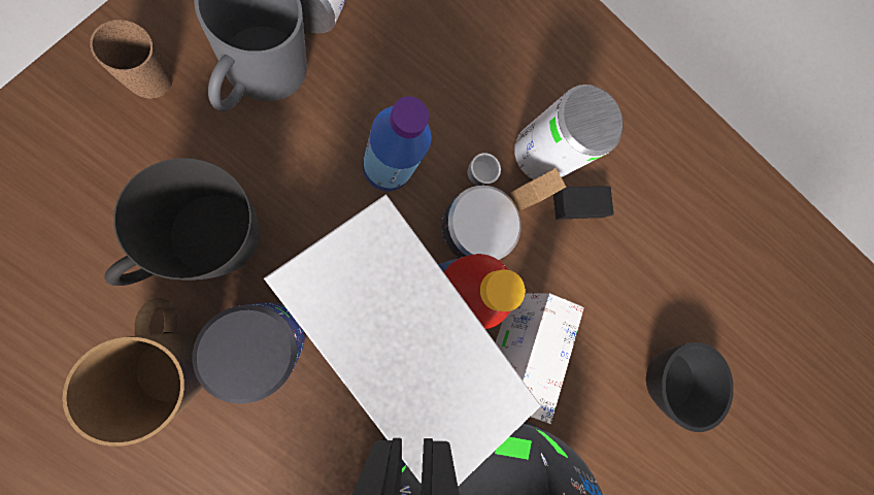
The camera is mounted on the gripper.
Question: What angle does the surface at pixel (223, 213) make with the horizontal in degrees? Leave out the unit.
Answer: 0

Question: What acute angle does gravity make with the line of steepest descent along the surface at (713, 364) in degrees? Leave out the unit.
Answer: 15

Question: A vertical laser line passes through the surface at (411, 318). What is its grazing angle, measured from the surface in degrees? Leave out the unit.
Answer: 90

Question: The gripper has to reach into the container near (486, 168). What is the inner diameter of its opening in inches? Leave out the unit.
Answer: 1.2

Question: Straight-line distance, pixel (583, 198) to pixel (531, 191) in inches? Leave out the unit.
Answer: 3.8

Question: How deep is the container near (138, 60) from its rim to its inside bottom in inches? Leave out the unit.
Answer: 2.1

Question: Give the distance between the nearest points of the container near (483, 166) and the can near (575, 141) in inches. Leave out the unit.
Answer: 1.2

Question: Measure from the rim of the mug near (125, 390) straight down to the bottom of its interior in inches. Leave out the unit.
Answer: 3.8

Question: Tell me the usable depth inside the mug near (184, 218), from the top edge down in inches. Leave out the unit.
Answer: 3.6

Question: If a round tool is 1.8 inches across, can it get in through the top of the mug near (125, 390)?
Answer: yes

